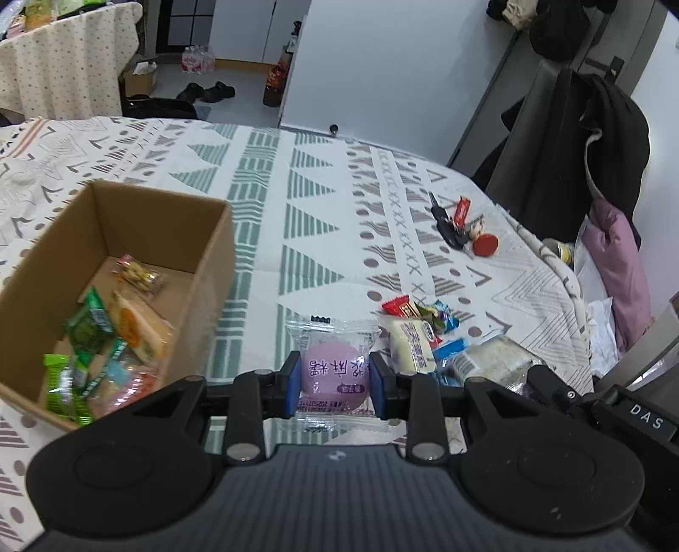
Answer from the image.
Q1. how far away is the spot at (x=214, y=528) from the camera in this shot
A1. 3.8 cm

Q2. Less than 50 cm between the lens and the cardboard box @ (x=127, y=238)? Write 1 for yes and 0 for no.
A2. 1

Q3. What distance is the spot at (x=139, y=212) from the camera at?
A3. 23.5 cm

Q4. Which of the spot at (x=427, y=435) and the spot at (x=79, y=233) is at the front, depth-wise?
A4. The spot at (x=427, y=435)

